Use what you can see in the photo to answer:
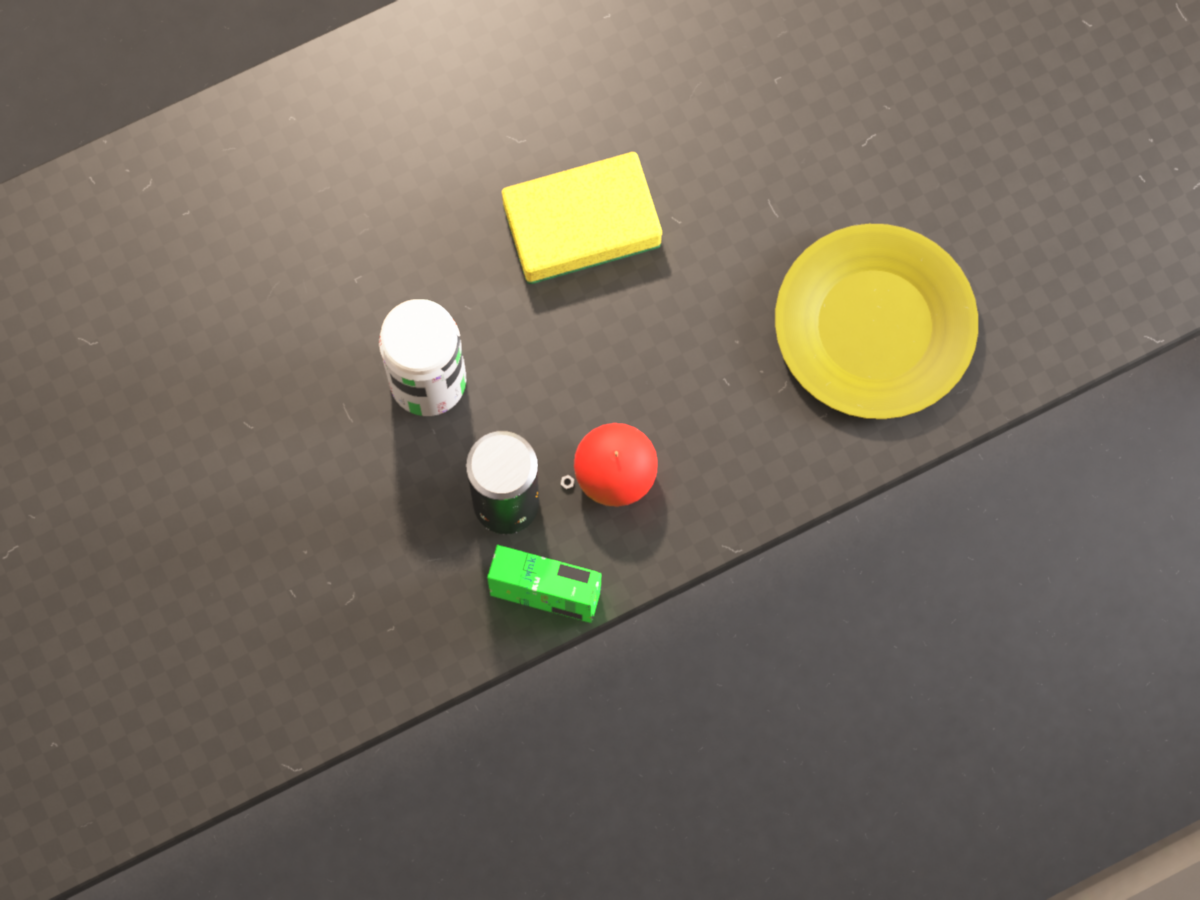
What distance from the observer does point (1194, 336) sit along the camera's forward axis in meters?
2.171

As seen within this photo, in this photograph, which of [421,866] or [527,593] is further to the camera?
[421,866]

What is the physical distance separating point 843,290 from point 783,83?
7.40 inches

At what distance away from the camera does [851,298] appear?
215.1 centimetres

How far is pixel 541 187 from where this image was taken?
2138 millimetres

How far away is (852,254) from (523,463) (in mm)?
358

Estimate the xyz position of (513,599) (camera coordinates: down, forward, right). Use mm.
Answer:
(118, 2082, -68)

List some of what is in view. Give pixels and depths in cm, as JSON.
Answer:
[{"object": "plate", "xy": [876, 321], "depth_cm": 214.6}, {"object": "sponge", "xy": [581, 218], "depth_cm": 213.2}]

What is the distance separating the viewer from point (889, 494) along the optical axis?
10.109 feet

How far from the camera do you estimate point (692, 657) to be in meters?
3.033

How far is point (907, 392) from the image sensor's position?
2.124 m

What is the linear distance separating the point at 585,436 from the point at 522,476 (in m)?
0.121

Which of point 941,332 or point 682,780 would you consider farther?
point 682,780

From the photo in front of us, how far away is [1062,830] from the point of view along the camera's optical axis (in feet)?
9.805

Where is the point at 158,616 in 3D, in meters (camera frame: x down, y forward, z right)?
(0.132, 2.087, -0.350)

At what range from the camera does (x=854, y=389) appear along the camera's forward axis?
6.974 ft

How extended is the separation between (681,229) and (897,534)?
985 millimetres

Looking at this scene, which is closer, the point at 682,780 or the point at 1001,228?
the point at 1001,228
